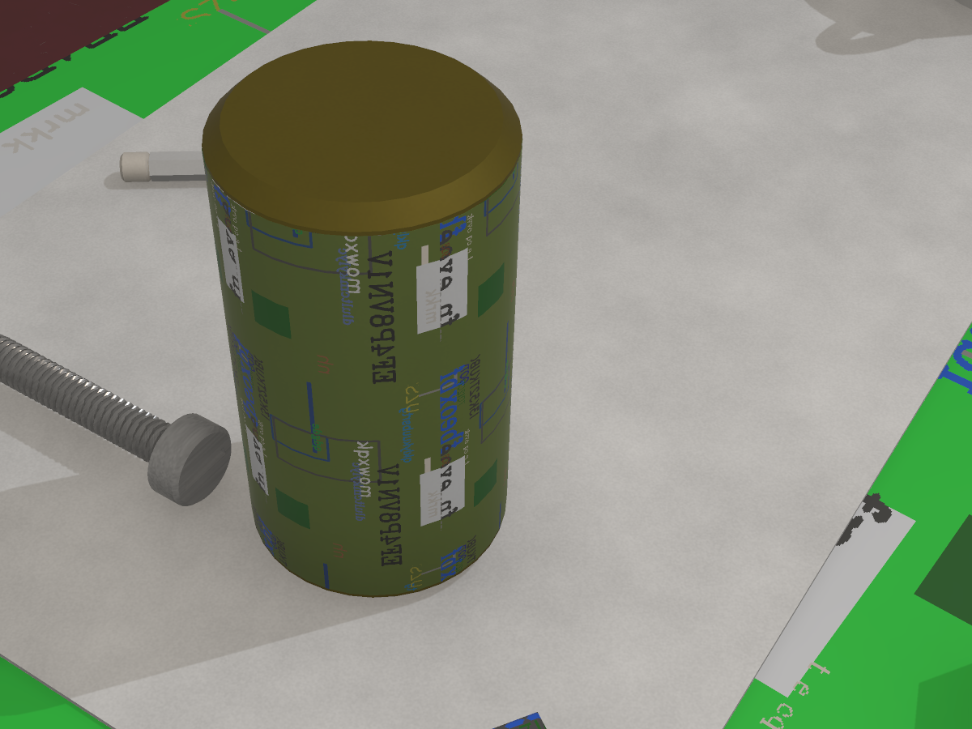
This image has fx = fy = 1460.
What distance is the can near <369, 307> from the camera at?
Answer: approx. 29.3 cm
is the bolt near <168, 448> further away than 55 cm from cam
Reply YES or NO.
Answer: NO
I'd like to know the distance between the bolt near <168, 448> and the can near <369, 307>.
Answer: approx. 10.1 cm
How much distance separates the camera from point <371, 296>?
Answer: approx. 29.1 cm
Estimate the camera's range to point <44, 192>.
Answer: approx. 47.9 cm
